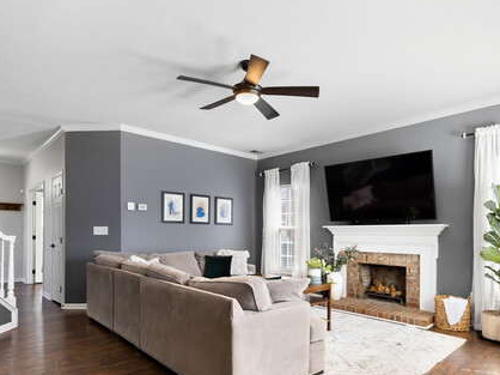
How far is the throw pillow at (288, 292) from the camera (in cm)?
259.8
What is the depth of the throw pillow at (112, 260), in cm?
409.0
